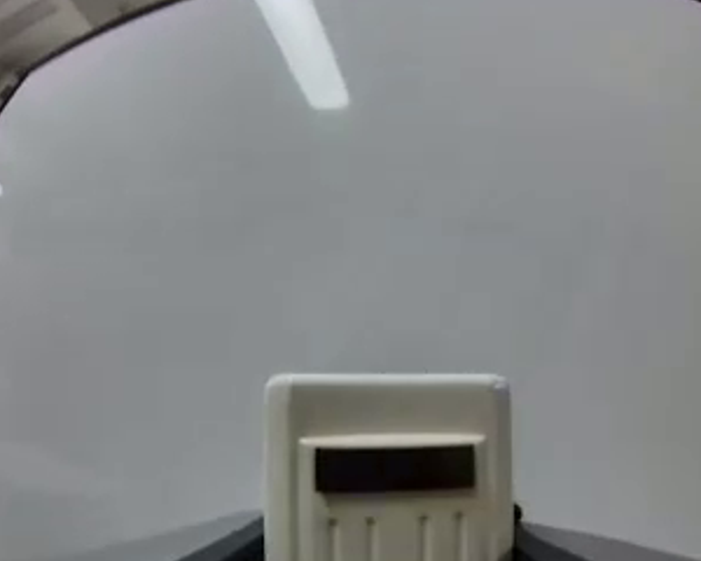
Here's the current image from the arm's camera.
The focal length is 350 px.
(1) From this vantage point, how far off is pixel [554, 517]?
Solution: 9.2 cm
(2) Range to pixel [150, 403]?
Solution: 12.1 cm
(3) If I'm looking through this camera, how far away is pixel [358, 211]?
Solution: 13.8 cm
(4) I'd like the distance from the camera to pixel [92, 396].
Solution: 12.4 cm
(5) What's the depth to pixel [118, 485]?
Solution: 11.1 cm
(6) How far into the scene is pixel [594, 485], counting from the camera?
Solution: 9.4 cm
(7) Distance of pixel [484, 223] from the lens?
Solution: 13.0 cm
